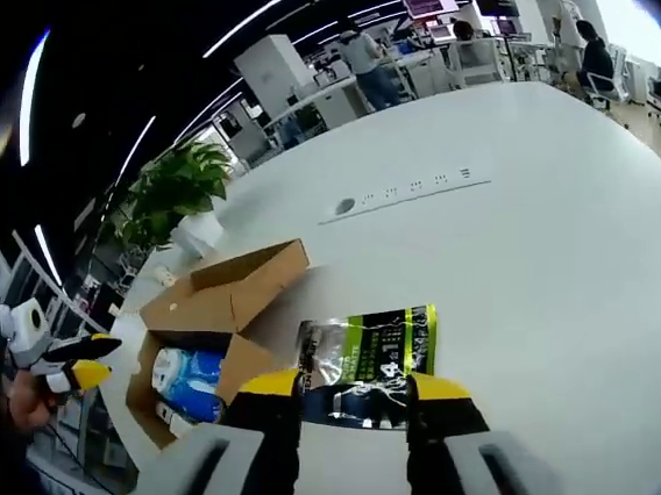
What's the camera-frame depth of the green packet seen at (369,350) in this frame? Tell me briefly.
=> Depth: 22.3 centimetres.
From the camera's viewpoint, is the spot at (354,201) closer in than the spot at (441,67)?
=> Yes
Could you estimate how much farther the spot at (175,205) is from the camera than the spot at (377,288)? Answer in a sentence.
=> The spot at (175,205) sits 23.9 centimetres further back.
